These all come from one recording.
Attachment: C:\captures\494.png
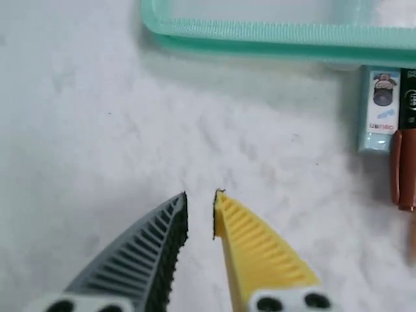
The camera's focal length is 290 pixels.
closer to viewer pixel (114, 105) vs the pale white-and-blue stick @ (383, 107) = the pale white-and-blue stick @ (383, 107)
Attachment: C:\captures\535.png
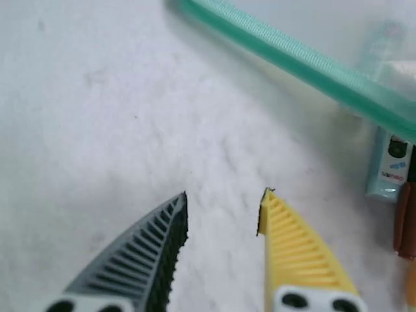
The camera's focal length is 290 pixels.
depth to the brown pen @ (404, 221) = 0.15 metres
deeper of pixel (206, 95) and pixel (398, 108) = pixel (206, 95)
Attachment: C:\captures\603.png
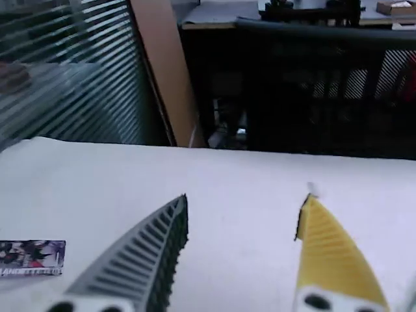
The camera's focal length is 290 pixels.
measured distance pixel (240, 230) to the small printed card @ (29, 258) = 0.26 metres
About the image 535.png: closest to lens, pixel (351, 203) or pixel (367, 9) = pixel (351, 203)
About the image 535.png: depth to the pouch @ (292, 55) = 0.18 metres
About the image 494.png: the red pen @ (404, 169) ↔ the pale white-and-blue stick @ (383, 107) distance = 0.03 metres
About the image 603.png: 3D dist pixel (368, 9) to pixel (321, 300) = 1.64 metres
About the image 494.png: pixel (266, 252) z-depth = 0.10 metres
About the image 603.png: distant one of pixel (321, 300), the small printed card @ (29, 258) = the small printed card @ (29, 258)
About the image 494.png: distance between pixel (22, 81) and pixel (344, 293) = 0.24 metres
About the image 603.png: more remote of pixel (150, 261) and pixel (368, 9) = pixel (368, 9)
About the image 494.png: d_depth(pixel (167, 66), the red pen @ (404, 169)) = 0.05 metres
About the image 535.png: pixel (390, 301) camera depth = 0.16 metres
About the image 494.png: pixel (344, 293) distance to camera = 0.15 metres
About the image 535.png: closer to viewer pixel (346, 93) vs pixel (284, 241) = pixel (284, 241)
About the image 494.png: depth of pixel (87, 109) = 0.19 metres
